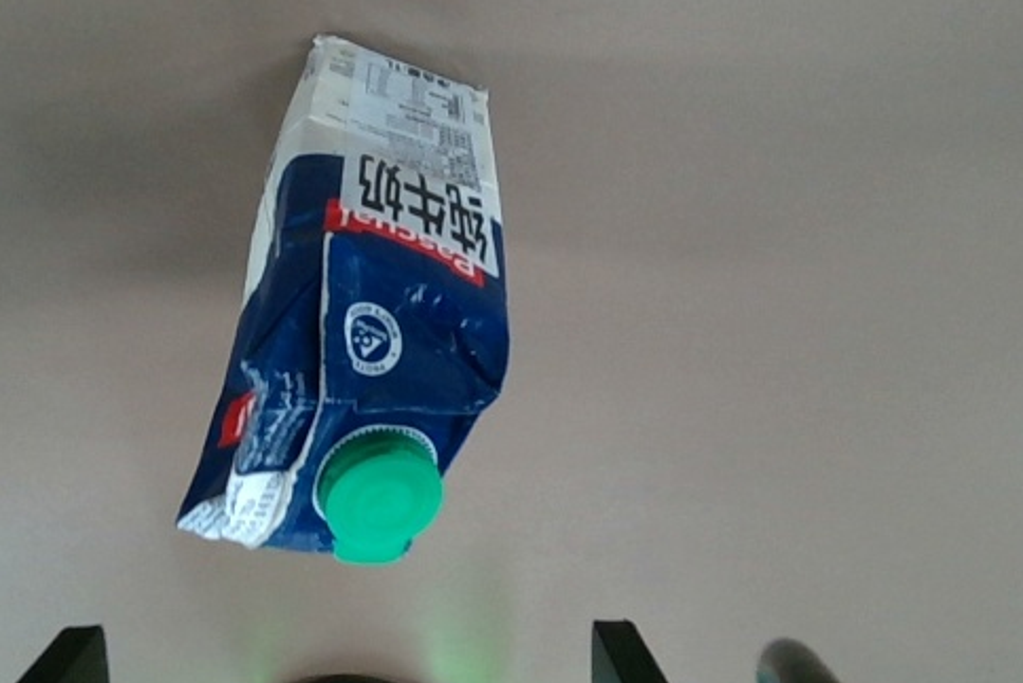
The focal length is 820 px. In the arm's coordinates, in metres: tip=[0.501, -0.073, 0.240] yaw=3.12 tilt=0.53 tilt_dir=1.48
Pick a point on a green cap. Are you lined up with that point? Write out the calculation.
Green cap: at (383, 481)
Spot straight below the gripper: (364, 475)
Offset right in the image ≈ 0.004 m
Offset up in the image ≈ -0.002 m
Image right, in the arm's axes = (cos(yaw), sin(yaw)) = (cos(3.12), sin(3.12)) = (-1.000, 0.022)
Image up, in the arm's axes = (-sin(yaw), cos(yaw)) = (-0.022, -1.000)
Move = offset right · image right + offset up · image up = 0.004 · (-1.000, 0.022) + (-0.002) · (-0.022, -1.000) = (-0.004, 0.002) m
Target = tip + move = (0.501, -0.073) + (-0.004, 0.002) = (0.497, -0.071) m
Distance to move = √((-0.004)² + 0.002²) = 0.004 m
Lined up (within 0.02 m)? 0.004 < 0.02, so yes
